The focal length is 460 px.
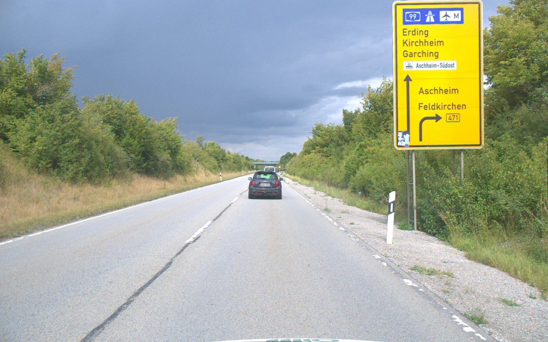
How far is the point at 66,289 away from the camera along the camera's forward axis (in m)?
5.81

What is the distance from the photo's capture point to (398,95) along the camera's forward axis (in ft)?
40.7

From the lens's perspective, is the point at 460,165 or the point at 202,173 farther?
the point at 202,173

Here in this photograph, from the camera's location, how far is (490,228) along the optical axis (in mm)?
11588

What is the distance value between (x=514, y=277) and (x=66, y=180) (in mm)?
21503

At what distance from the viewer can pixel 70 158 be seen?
935 inches

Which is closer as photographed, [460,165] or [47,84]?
[460,165]

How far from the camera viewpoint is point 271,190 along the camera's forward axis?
892 inches

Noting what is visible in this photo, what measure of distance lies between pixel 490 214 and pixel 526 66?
761 centimetres

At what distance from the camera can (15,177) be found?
19.5 m

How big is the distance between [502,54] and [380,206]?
761 centimetres

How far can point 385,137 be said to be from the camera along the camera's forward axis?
3442cm

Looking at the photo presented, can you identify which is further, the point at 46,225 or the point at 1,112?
the point at 1,112

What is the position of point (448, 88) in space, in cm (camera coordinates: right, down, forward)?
(456, -205, 1234)

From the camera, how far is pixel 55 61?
26512 millimetres

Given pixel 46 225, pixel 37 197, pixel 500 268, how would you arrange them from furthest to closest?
pixel 37 197 > pixel 46 225 > pixel 500 268

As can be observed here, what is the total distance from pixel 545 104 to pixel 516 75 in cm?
143

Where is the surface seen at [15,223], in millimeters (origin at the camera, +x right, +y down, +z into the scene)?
(-7183, 1433, 12606)

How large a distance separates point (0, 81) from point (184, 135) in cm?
3387

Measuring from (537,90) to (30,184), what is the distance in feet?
64.0

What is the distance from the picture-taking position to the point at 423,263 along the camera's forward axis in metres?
7.74

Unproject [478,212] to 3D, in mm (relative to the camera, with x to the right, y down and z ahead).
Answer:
(5095, 1067, 11715)

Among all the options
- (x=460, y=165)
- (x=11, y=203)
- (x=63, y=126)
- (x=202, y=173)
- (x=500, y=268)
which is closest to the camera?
(x=500, y=268)
